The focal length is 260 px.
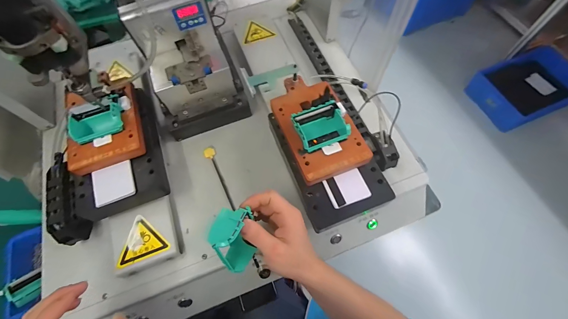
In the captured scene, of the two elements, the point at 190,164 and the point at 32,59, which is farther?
the point at 190,164

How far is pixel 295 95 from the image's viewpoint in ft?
1.342

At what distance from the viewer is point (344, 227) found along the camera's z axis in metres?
0.442

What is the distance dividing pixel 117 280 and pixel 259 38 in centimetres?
51.5

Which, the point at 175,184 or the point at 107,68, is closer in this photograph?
the point at 175,184

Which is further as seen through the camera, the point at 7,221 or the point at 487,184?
the point at 487,184

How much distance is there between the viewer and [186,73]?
0.411 m

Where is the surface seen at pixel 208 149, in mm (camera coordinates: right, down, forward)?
(-137, -17, 472)

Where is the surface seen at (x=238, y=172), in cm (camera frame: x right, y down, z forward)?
(-8.0, 2.4, 45.9)

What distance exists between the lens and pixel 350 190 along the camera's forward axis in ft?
1.181

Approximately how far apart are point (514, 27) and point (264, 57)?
6.986ft

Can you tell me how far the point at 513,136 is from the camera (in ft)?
5.167

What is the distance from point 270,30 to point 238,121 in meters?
0.239

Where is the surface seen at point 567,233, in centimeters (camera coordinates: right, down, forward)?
(150.7, 39.5, 137.9)

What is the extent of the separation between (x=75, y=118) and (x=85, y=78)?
0.075m

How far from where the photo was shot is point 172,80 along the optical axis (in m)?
0.401

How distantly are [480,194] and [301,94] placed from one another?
6.499 feet

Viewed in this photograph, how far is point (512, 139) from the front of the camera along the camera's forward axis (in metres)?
1.596

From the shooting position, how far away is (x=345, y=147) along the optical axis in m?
0.363

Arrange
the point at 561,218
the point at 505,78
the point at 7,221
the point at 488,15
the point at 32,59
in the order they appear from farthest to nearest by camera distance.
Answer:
the point at 488,15 → the point at 505,78 → the point at 561,218 → the point at 7,221 → the point at 32,59

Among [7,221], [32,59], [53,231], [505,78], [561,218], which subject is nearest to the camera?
[32,59]

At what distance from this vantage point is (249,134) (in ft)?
1.592

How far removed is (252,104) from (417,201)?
0.355 m
